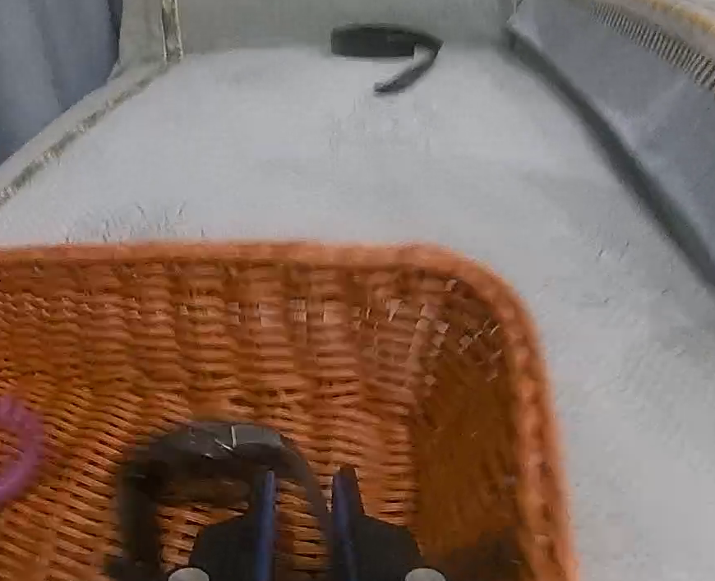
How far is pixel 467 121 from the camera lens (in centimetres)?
49.0

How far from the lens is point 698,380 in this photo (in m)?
0.230

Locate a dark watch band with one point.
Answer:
[217,446]

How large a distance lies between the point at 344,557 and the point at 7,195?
1.653 feet

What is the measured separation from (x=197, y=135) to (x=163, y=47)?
54.0cm

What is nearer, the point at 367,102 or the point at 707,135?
the point at 707,135

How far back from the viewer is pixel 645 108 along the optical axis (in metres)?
0.422

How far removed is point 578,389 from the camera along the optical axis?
0.219m

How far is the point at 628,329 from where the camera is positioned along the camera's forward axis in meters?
0.256

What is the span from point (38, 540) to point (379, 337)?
0.489 ft

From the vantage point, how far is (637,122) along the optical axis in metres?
0.429

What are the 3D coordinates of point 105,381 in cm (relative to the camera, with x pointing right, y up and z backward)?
(-11.0, -3.8, -20.0)

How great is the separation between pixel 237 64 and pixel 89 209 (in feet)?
1.612

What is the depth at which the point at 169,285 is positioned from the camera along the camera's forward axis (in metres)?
0.187

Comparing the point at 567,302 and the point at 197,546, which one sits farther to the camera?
the point at 567,302

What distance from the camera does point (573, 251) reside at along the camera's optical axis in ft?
1.023

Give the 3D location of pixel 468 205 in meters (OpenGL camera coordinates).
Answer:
(0.078, 0.061, -0.348)

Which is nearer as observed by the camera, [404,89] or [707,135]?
[707,135]
